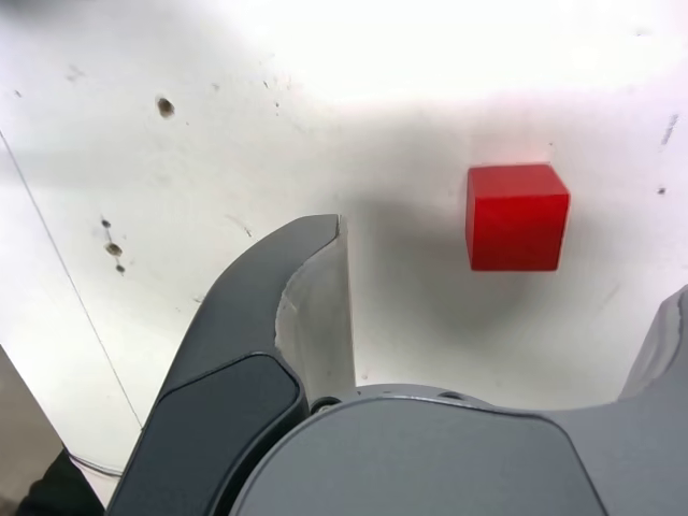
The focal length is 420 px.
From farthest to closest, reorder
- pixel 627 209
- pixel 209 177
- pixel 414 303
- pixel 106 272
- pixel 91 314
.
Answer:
pixel 91 314
pixel 106 272
pixel 414 303
pixel 209 177
pixel 627 209

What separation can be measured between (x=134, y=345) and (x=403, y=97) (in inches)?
11.40

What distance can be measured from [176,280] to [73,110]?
0.404 ft

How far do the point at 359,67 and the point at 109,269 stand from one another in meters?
0.23

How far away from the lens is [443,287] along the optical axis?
0.26 meters

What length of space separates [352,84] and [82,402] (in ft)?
1.32

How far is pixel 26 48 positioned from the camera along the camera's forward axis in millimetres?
226

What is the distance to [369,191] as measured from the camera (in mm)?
238

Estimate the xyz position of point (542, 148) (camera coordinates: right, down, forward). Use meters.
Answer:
(0.101, -0.055, 0.209)

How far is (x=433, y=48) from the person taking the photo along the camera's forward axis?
7.63 inches

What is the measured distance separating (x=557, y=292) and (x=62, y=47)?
1.022 ft

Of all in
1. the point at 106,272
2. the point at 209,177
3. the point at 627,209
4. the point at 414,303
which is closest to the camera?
the point at 627,209

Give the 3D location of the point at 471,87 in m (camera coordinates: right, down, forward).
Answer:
(0.063, -0.082, 0.200)

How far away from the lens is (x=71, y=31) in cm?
21.7

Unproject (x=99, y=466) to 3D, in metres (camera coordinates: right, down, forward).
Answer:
(-0.277, 0.238, 0.477)

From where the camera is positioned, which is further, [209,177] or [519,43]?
[209,177]

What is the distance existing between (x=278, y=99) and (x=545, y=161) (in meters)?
0.14

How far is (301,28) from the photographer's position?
0.20 meters

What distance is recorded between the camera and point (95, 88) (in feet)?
0.76

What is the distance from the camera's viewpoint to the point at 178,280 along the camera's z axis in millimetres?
299

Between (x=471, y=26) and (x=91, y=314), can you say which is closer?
(x=471, y=26)

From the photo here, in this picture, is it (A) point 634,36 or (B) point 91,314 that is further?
(B) point 91,314

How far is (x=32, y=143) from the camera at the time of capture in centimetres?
25.8
